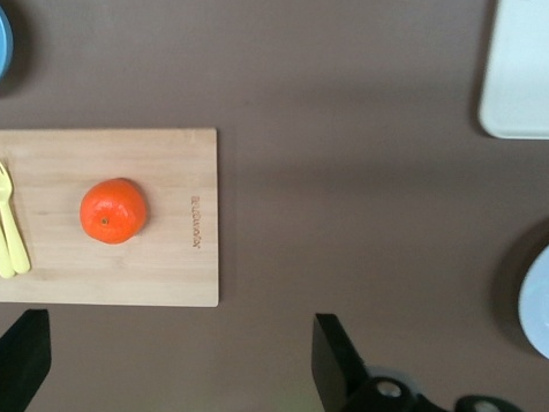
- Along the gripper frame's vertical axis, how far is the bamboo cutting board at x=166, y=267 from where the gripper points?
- down: 0.102 m
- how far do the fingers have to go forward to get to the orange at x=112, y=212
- 0.341 m
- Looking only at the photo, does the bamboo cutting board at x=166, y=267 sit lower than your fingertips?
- no
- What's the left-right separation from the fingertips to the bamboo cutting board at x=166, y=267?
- left: 0.047 m
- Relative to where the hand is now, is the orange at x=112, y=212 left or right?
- left
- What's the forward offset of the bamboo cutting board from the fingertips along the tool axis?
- 0.412 m
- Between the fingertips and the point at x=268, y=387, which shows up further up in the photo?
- the fingertips
